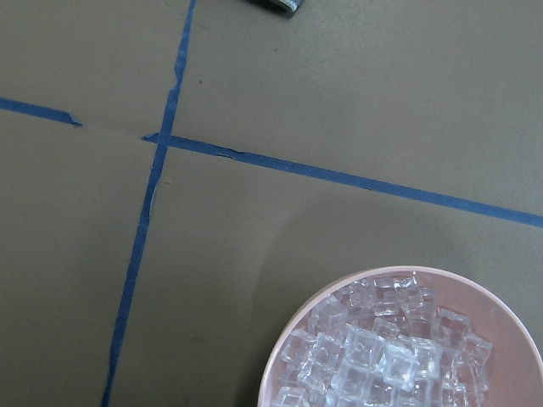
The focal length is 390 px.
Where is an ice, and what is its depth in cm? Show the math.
Location: (299, 343)
Opposite edges: (290, 363), (305, 330)
Apparent size = sqrt((305 - 290)**2 + (363 - 330)**2) = 36 px
Actual size ~ 2.8 cm
Depth = focal length * actual size / apparent size = 390 * 2.8 / 36 = 30.3 cm
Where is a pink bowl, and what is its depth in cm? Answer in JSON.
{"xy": [513, 365], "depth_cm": 29.1}
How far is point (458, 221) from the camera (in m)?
0.367
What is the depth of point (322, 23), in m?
0.362
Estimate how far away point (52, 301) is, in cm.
35.3
